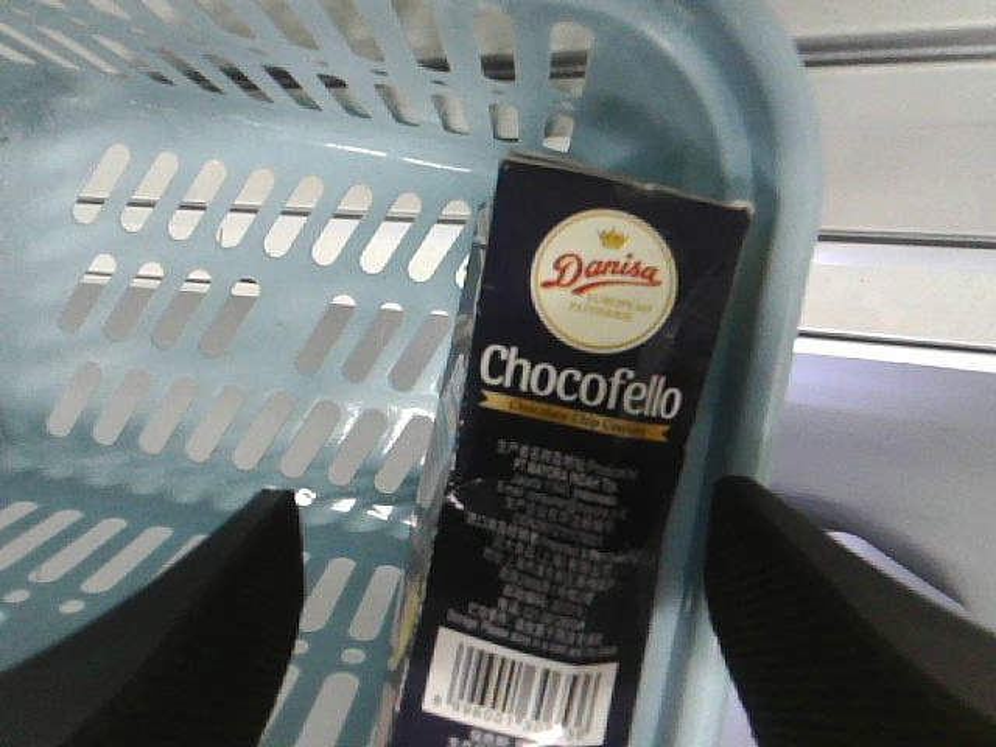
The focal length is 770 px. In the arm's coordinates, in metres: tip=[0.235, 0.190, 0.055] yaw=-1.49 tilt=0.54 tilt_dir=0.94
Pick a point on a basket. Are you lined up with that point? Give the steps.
Basket: at (246, 185)
Where the gripper would land: (514, 527)
Gap right in the image ≈ -0.148 m
Gap up in the image ≈ 0.081 m
Image right, in the arm's axes = (cos(yaw), sin(yaw)) = (cos(-1.49), sin(-1.49)) = (0.081, -0.997)
Image up, in the arm's axes = (-sin(yaw), cos(yaw)) = (0.997, 0.081)
Move = gap right * image right + gap up * image up = -0.148 * (0.081, -0.997) + 0.081 * (0.997, 0.081) = (0.069, 0.154) m
Goal = tip + move = (0.235, 0.190) + (0.069, 0.154) = (0.304, 0.344) m
Distance to move = sqrt(0.069^2 + 0.154^2) = 0.169 m
Lined up (within 0.02 m)? 0.169 >= 0.02, so no
